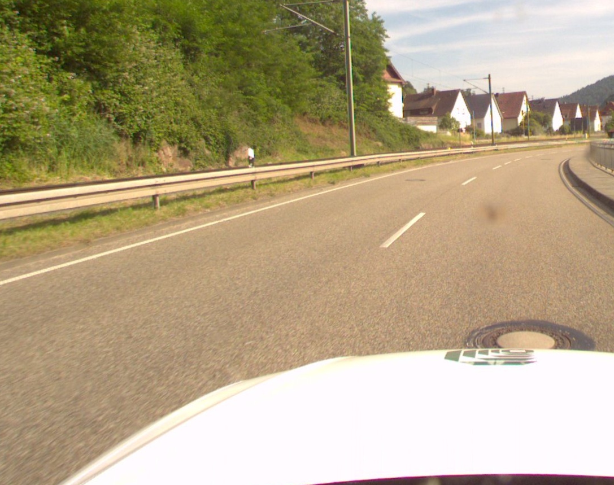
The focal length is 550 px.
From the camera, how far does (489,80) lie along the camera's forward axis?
54340 millimetres

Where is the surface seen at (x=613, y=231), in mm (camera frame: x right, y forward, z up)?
(5043, 8301, 49)

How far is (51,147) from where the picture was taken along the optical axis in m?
20.8

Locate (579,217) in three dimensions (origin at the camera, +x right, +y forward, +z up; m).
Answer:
(5.32, 10.03, 0.36)

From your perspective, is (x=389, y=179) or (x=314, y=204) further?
(x=389, y=179)

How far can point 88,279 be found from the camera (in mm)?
7304

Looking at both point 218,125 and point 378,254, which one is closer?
point 378,254

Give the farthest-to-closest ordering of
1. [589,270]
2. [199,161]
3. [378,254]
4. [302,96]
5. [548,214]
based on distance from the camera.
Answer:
[302,96] > [199,161] > [548,214] > [378,254] > [589,270]

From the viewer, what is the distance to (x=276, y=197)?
1538 cm

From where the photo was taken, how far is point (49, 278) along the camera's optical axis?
24.8ft

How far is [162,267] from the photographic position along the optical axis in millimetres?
7710

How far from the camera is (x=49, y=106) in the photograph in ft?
70.3

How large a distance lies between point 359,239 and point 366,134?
4109 cm

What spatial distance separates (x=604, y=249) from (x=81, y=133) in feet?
60.6

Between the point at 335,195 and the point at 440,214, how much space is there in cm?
515

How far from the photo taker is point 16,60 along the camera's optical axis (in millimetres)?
19816

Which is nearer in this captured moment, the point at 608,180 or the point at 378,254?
the point at 378,254

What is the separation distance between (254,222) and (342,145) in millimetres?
32403

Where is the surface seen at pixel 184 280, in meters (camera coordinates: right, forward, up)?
(-1.23, 7.01, -0.38)

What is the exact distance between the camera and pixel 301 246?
338 inches

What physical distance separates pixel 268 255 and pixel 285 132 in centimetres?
2951

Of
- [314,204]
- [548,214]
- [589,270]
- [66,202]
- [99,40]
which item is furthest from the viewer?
[99,40]

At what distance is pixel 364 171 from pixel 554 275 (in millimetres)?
18016
